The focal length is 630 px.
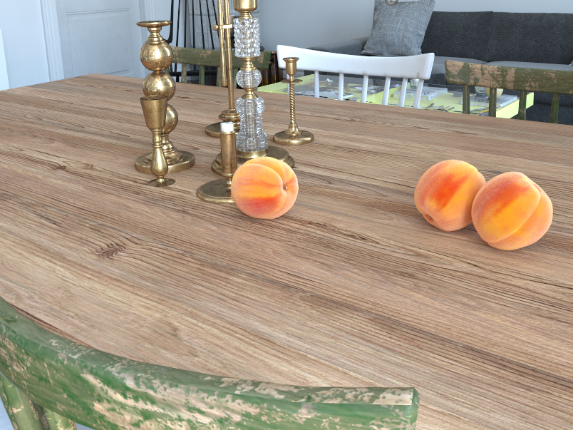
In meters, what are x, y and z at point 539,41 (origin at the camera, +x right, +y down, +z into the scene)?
(1.79, -1.21, 4.27)

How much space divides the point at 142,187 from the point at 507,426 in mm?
665

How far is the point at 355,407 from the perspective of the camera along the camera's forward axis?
317mm

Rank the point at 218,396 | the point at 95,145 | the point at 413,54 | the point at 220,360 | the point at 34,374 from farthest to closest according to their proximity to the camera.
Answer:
the point at 413,54 → the point at 95,145 → the point at 220,360 → the point at 34,374 → the point at 218,396

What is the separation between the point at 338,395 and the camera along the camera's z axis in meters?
0.32

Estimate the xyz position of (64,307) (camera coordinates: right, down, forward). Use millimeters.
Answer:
(-214, 87, 630)

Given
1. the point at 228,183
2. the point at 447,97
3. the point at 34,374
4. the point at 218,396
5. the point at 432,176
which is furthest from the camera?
the point at 447,97

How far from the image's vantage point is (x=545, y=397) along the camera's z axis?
1.59ft

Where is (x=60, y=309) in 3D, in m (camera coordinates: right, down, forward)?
(-0.22, 0.09, 0.63)

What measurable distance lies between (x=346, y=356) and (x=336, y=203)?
37 cm

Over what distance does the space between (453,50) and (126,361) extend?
15.4 ft

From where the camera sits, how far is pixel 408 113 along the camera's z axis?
1.38 m

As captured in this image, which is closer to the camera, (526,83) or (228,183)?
(228,183)

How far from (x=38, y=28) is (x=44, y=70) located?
34 centimetres

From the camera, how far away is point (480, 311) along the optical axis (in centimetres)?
60

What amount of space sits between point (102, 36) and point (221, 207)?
515 cm

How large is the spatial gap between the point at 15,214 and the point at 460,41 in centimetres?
431

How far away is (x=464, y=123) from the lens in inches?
50.1

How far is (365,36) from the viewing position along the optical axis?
220 inches

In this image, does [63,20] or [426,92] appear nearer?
[63,20]

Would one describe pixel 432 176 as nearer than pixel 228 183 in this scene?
Yes

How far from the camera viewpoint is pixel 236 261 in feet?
2.36

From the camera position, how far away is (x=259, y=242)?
77cm
